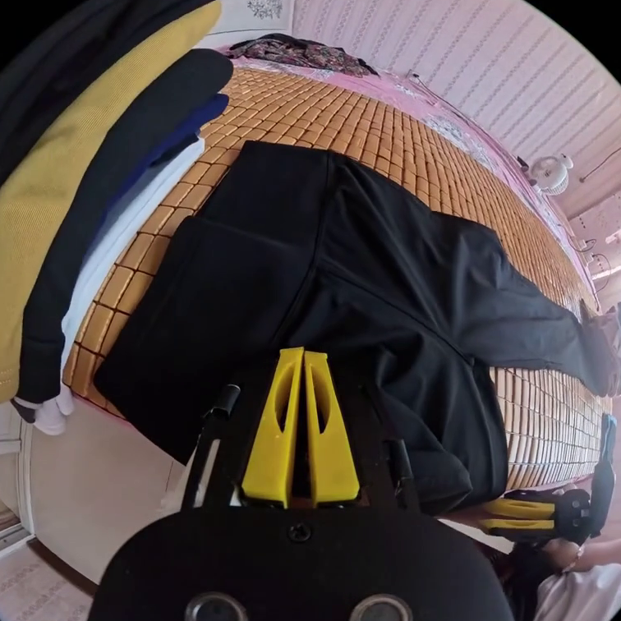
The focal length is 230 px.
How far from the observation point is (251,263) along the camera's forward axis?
210 mm

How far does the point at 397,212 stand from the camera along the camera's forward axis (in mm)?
284

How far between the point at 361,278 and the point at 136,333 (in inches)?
8.52

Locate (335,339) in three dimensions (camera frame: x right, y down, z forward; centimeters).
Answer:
(2.2, 2.5, 19.6)

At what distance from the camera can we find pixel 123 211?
6.98 inches

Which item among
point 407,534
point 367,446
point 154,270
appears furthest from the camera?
point 154,270

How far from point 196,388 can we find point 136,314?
87mm

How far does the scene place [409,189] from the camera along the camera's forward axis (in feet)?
1.130

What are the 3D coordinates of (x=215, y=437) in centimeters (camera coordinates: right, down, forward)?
(-3.3, 4.2, 6.7)

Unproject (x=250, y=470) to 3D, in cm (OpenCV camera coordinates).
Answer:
(-1.8, 4.7, 5.7)

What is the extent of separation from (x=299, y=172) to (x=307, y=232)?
0.327ft

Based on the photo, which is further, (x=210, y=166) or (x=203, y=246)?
(x=210, y=166)

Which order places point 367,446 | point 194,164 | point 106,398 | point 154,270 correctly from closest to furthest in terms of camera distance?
point 367,446 < point 106,398 < point 154,270 < point 194,164

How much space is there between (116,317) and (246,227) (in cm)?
15.2

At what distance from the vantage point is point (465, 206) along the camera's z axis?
0.389m

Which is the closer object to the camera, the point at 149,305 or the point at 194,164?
the point at 149,305

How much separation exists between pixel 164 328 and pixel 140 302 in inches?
1.47

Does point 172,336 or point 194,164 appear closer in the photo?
point 172,336

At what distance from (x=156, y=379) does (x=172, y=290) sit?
0.257ft

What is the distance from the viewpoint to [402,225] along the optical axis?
276mm

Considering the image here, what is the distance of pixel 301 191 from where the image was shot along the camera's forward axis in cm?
25.2

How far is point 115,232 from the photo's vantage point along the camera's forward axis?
0.176 m

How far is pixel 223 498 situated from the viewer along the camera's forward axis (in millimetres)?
47
